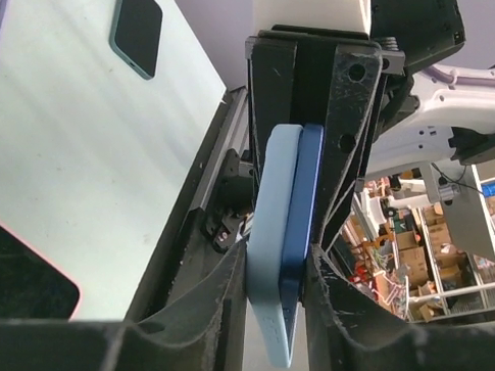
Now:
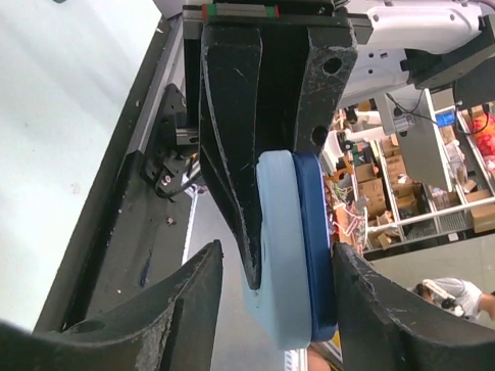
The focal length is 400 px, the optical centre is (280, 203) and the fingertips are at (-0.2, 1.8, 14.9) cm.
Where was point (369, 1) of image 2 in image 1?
[436, 84]
